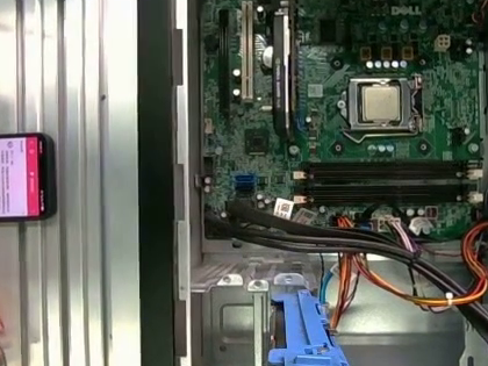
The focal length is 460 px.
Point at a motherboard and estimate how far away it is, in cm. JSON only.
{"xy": [342, 98], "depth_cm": 40.1}
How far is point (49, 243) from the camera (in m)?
0.428
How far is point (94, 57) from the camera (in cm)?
42.8
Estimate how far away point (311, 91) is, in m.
0.403
